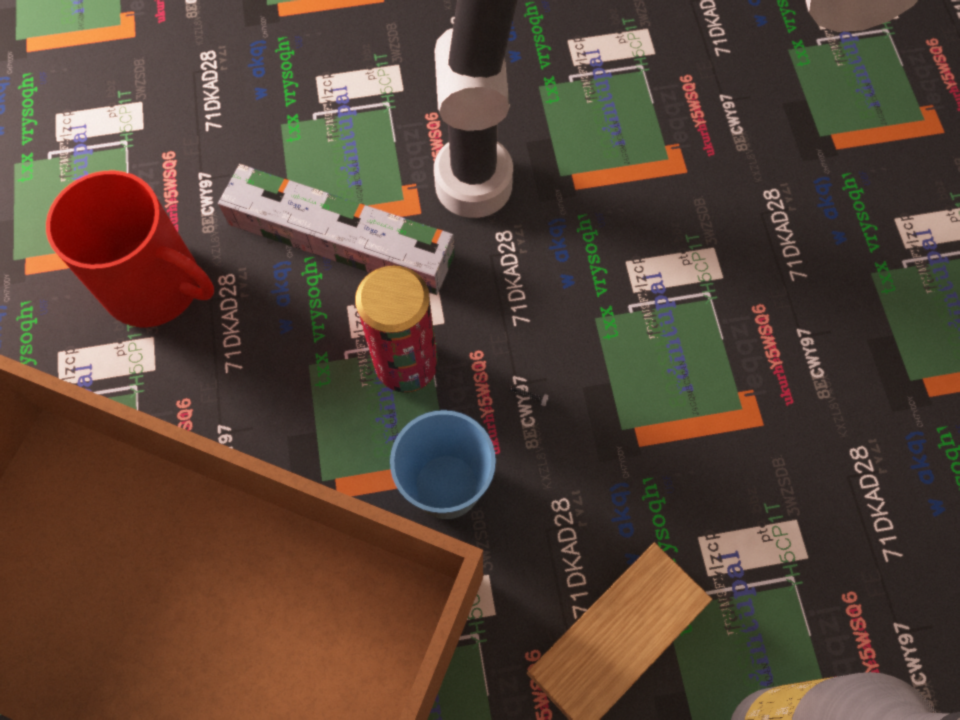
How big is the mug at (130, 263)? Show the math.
True size: about 13.6 cm
Edges: (77, 180), (168, 321)
Size in pixels = sqrt((168 - 77)^2 + (321 - 180)^2) = 168 px
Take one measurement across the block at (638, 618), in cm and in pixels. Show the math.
True size: about 13.5 cm
Edges: (555, 704), (684, 572)
Size in pixels = sqrt((684 - 555)^2 + (704 - 572)^2) = 185 px
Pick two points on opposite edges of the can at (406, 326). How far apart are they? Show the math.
True size: about 4.9 cm
Edges: (366, 337), (432, 320)
Size in pixels = sqrt((432 - 366)^2 + (337 - 320)^2) = 68 px
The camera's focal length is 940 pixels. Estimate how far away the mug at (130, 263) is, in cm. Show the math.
Distance from the camera = focal length * true size / size in pixels = 940 * 13.6 / 168 = 76.1 cm
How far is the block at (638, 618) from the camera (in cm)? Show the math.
Distance from the camera = focal length * true size / size in pixels = 940 * 13.5 / 185 = 68.6 cm
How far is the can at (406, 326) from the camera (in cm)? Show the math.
Distance from the camera = focal length * true size / size in pixels = 940 * 4.9 / 68 = 67.7 cm
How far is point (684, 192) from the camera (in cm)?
85.7
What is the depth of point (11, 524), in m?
0.74
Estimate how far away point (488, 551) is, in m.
0.74
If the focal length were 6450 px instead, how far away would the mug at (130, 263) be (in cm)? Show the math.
Distance from the camera = focal length * true size / size in pixels = 6450 * 13.6 / 168 = 522.1 cm
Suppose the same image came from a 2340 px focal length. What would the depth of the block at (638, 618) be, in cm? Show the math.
Distance from the camera = focal length * true size / size in pixels = 2340 * 13.5 / 185 = 170.8 cm
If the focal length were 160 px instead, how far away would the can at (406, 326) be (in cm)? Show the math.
Distance from the camera = focal length * true size / size in pixels = 160 * 4.9 / 68 = 11.5 cm
